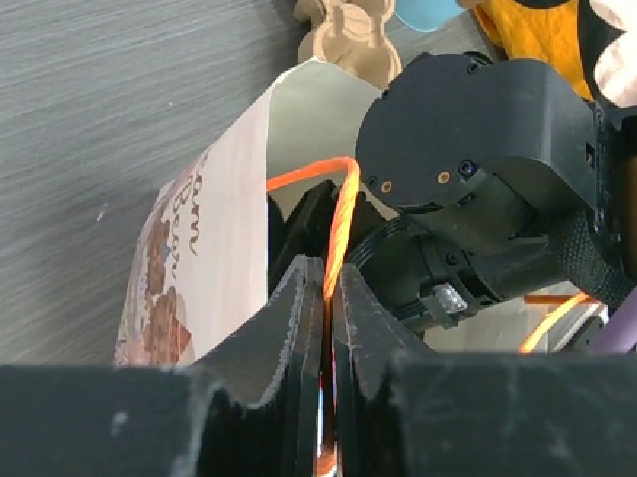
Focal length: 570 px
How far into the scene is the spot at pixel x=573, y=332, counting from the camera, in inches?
~29.3 in
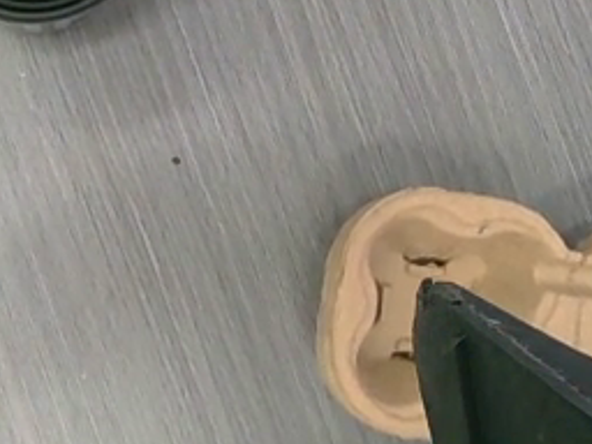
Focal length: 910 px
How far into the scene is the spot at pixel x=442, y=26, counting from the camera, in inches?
~18.5 in
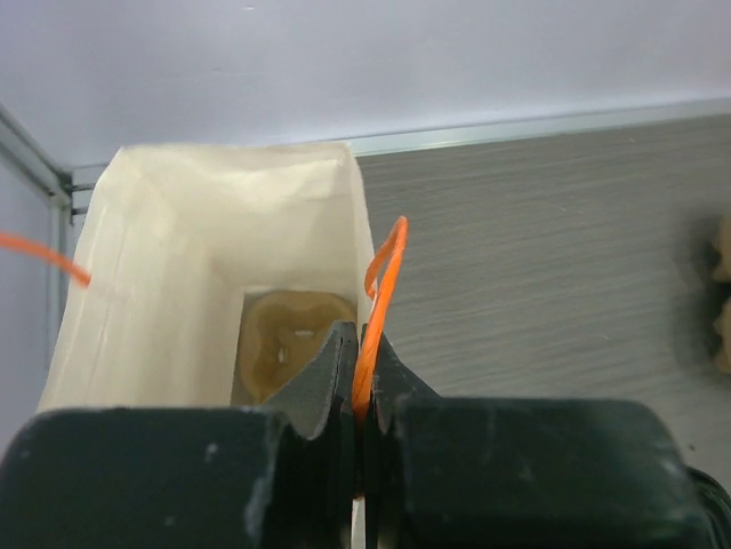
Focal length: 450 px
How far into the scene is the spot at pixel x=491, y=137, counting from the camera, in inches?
~22.7 in
